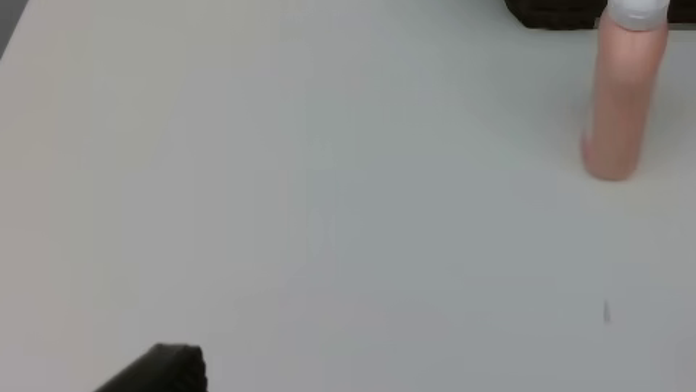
Seen from the wrist camera, the pink bottle at 627,76 is offset from the fingertips by 2.8 in right.
